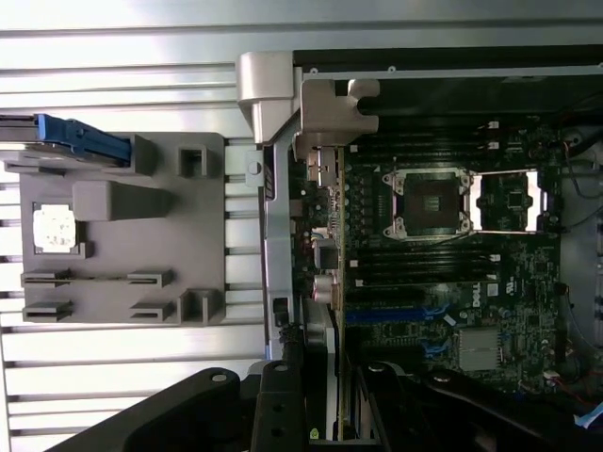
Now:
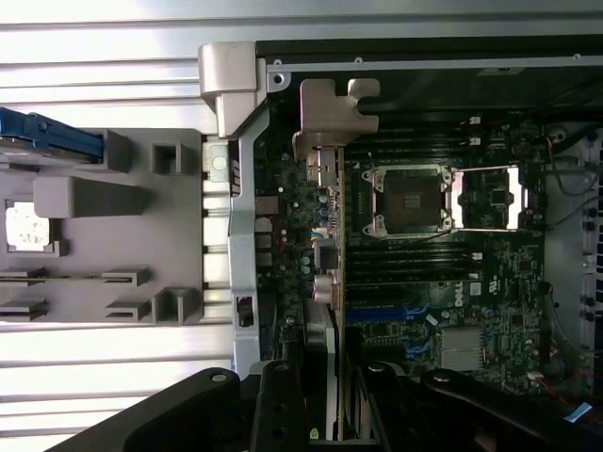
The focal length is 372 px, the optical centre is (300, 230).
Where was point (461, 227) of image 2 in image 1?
[479, 229]
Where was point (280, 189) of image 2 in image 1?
[302, 192]
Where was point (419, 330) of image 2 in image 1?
[437, 331]
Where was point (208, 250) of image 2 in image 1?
[230, 252]
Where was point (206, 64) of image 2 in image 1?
[244, 72]
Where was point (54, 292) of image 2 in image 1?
[79, 293]
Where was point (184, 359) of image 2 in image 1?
[207, 359]
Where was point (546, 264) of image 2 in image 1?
[562, 265]
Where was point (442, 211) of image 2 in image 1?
[460, 213]
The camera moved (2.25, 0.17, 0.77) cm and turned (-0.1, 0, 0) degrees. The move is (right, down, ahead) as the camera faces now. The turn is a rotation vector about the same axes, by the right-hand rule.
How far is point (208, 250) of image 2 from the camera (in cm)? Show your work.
In image 1: (230, 252)
Lens distortion: small
Corrected for the turn = (230, 252) rotated by (0.1, 0, 0) degrees = (230, 251)
Shift in x = 230 − 208 = 22 px
Pixels from centre = 230 − 300 = -70 px
Depth = (focal length × move right − pixels from centre × move ahead) / shift = (372 × 2.25 − (-70) × 0.77) / 22 = (837 − (-53.9)) / 22 = 890.9 / 22 = 40.5 cm
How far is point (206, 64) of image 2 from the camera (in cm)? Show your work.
In image 1: (244, 72)
Lens distortion: small
Corrected for the turn = (244, 72) rotated by (0.1, 0, 0) degrees = (244, 71)
Shift in x = 244 − 206 = 38 px
Pixels from centre = 244 − 300 = -56 px
Depth = (focal length × move right − pixels from centre × move ahead) / shift = (372 × 2.25 − (-56) × 0.77) / 38 = (837 − (-43.12)) / 38 = 880.12 / 38 = 23.2 cm
